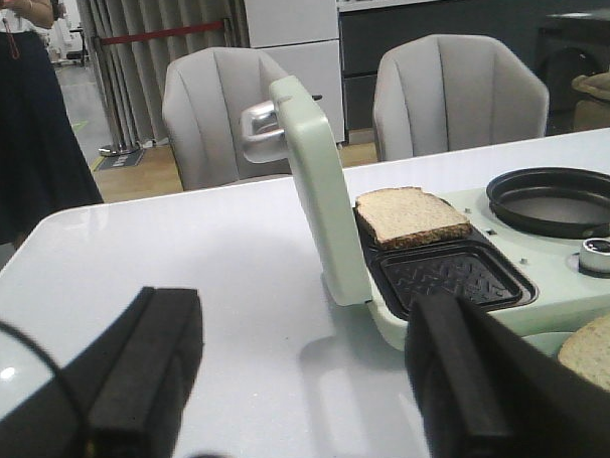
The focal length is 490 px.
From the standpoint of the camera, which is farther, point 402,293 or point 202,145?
point 202,145

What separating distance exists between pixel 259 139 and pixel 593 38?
6.913 ft

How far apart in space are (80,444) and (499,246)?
1.669 feet

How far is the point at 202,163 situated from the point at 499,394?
5.504ft

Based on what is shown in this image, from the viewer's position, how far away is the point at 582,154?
0.896m

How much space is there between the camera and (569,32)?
210.5 centimetres

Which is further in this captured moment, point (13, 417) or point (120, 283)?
point (120, 283)

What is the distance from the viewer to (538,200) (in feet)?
2.036

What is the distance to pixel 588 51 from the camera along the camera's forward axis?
6.517 feet

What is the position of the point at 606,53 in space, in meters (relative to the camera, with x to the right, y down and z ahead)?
(1.166, -0.678, 1.898)

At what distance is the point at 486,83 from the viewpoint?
4.553 feet

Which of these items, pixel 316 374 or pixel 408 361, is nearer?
pixel 408 361

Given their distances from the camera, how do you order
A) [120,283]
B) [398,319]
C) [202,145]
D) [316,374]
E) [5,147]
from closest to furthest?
[398,319] < [316,374] < [120,283] < [202,145] < [5,147]

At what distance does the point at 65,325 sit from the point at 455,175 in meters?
0.645

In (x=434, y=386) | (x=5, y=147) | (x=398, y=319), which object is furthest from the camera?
(x=5, y=147)

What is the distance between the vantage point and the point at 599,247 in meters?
0.466

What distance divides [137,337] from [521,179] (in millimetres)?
637

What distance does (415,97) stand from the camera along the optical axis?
4.589ft

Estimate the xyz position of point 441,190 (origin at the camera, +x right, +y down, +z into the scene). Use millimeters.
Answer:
(225, -63, 813)

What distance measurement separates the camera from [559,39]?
7.104ft

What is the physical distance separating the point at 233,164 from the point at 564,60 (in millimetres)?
1500

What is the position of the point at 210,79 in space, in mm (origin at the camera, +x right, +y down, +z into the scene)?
(-328, -522, 1703)

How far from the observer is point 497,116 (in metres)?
1.393
